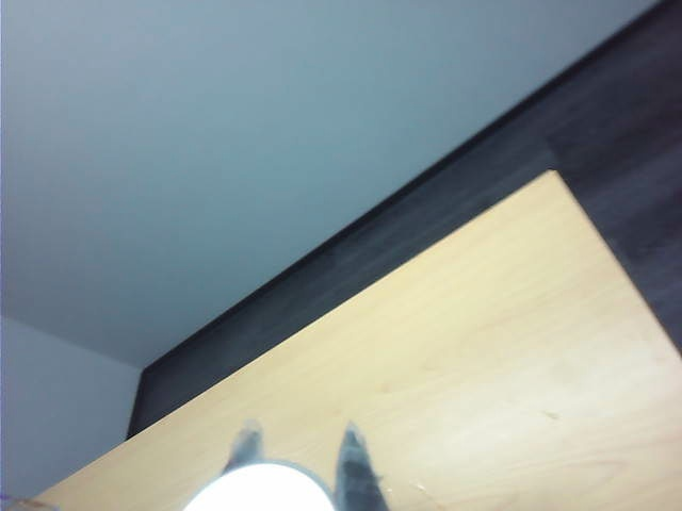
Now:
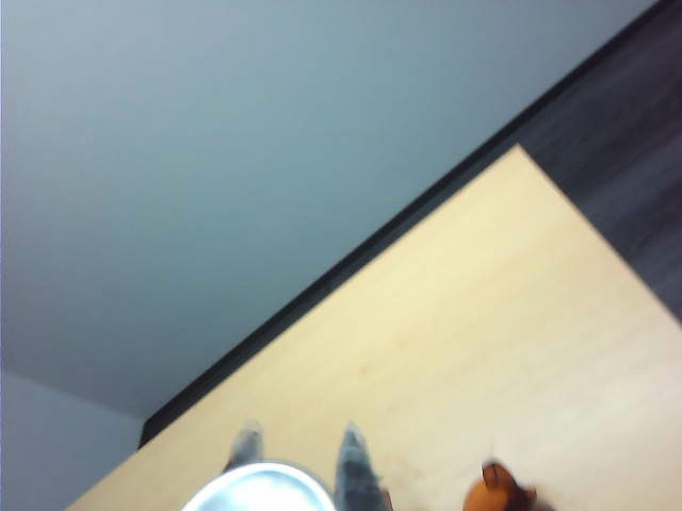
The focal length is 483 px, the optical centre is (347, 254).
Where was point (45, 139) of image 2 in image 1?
[46, 94]
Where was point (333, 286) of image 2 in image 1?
[334, 253]
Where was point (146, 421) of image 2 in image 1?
[144, 369]
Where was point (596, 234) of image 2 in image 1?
[631, 286]
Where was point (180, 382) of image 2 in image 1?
[179, 336]
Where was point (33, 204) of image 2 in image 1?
[33, 159]
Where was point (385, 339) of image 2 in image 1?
[405, 356]
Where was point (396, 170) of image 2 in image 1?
[407, 142]
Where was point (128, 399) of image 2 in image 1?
[127, 349]
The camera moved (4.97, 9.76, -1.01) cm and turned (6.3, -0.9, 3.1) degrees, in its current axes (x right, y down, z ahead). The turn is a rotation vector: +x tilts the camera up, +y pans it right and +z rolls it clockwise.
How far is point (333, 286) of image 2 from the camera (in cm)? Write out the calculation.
In image 1: (334, 253)
Lens distortion: small
Without the rotation = (334, 253) rotated by (-6.3, 0.9, -3.1) degrees = (343, 307)
Disparity in y = 307 - 286 = 21 px
Pixels from centre = 307 - 254 = 53 px
Depth = (focal length × move down - pixels from centre × move ahead) / disparity = (483 × 9.76 - 53 × (-1.01)) / 21 = (4714.08 - (-53.53)) / 21 = 4767.61 / 21 = 227.0 cm
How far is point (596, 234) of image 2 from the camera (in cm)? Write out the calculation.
In image 1: (631, 286)
Lens distortion: small
Without the rotation = (631, 286) rotated by (-6.3, 0.9, -3.1) degrees = (648, 324)
Disparity in y = 324 - 234 = 90 px
Pixels from centre = 324 - 254 = 70 px
Depth = (focal length × move down - pixels from centre × move ahead) / disparity = (483 × 9.76 - 70 × (-1.01)) / 90 = (4714.08 - (-70.7)) / 90 = 4784.78 / 90 = 53.2 cm
